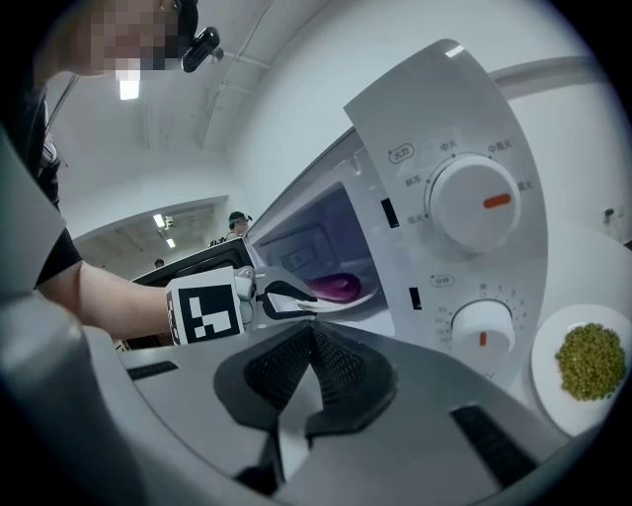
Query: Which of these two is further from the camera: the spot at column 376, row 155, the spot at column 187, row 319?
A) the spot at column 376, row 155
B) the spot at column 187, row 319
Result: B) the spot at column 187, row 319
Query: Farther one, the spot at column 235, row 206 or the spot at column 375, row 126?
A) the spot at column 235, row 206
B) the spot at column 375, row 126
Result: A) the spot at column 235, row 206
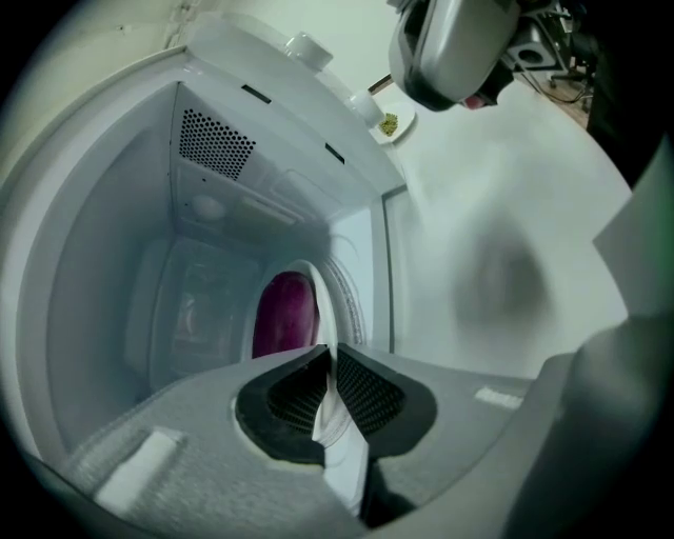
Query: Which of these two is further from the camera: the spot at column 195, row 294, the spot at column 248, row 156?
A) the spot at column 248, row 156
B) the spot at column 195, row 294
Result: B) the spot at column 195, row 294
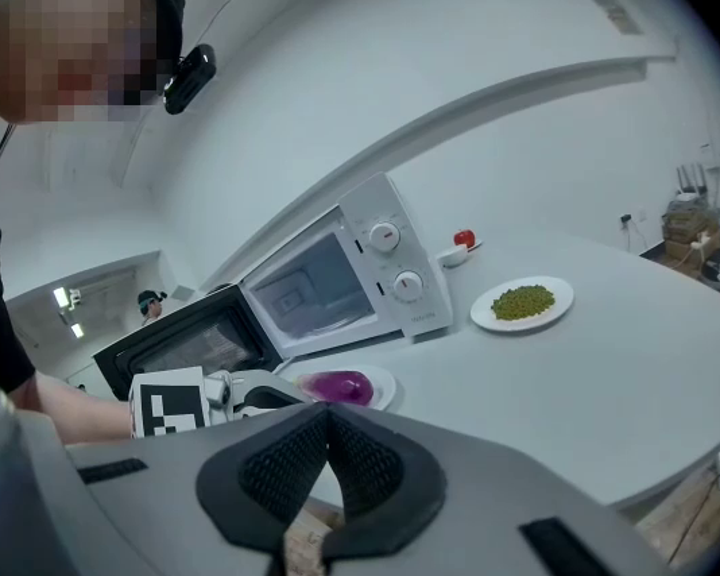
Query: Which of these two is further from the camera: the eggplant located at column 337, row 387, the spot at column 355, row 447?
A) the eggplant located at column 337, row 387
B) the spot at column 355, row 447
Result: A) the eggplant located at column 337, row 387
